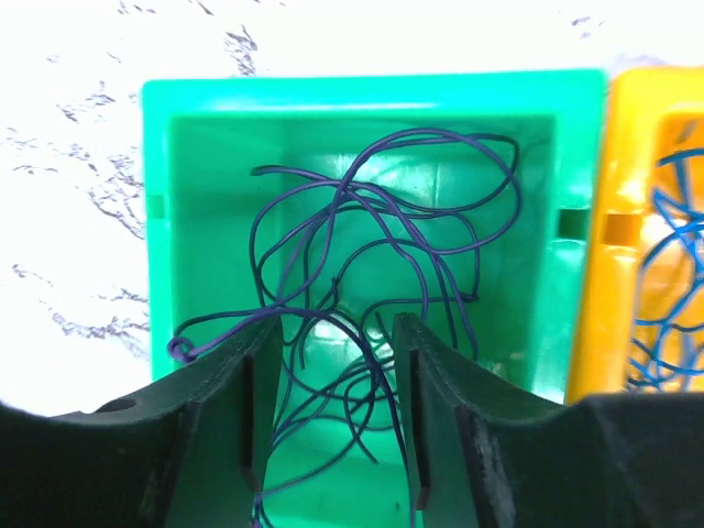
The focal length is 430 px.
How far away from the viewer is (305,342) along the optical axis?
0.21m

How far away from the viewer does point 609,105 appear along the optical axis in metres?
0.10

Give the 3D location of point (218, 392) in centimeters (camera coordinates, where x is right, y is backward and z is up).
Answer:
(-2.6, -8.3, -2.4)

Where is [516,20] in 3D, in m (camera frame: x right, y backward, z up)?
(0.064, -0.168, 0.097)

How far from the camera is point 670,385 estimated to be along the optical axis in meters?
0.17

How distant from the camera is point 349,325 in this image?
19.9 centimetres

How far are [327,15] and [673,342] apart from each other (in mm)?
196

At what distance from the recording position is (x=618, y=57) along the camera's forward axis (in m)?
0.16

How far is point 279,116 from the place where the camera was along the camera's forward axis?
115 mm

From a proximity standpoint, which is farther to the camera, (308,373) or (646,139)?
(308,373)

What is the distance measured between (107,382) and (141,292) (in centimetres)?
6.0

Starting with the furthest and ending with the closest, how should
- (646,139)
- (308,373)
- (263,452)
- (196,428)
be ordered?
(308,373) > (263,452) > (646,139) > (196,428)

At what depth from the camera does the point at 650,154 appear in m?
0.09

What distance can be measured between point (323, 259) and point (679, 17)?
0.16m

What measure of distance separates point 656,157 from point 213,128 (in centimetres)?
12.0

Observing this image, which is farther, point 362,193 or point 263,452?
point 362,193

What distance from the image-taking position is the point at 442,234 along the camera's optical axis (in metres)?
0.18
